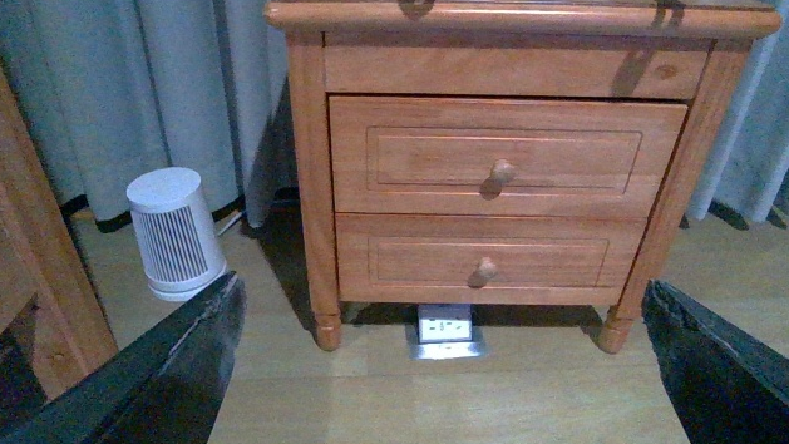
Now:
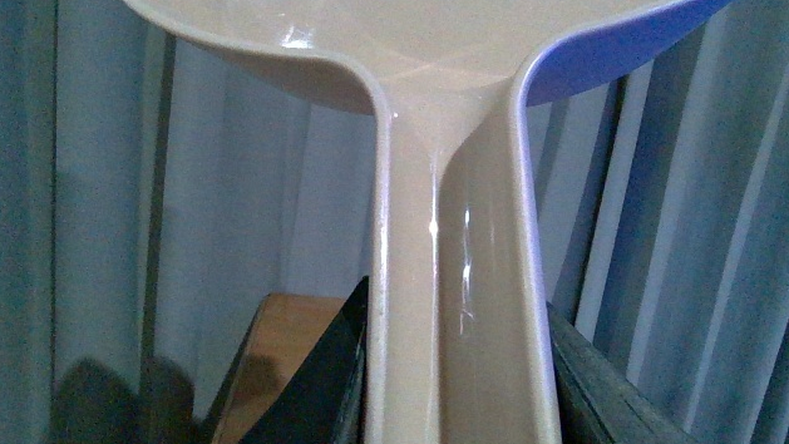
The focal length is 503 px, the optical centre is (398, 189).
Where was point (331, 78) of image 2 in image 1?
moved
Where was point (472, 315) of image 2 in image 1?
moved
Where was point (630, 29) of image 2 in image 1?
moved
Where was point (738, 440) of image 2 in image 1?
out of view
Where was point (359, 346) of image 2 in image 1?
on the gripper
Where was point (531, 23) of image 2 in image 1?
out of view
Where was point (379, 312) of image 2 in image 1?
moved
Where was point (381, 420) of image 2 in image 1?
moved
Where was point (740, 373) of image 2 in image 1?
out of view
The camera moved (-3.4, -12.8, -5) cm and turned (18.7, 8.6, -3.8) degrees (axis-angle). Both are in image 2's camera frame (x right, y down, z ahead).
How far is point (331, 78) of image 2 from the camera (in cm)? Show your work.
Same point in image 1: it moved, so can't triangulate
Estimated depth ≈ 10.5 cm
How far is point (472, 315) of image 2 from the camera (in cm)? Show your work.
Same point in image 1: it moved, so can't triangulate
Estimated depth ≈ 8.9 cm
